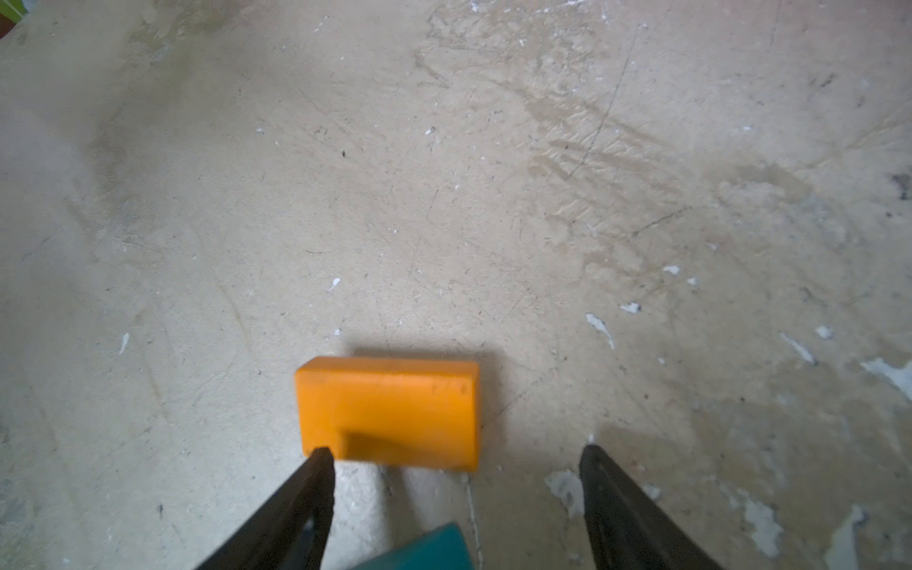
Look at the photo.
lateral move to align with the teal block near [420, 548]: 0.9 centimetres to the left
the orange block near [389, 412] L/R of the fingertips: left
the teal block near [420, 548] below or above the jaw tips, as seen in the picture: below
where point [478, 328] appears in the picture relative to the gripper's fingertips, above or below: above
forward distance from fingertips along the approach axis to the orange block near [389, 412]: 0.9 centimetres
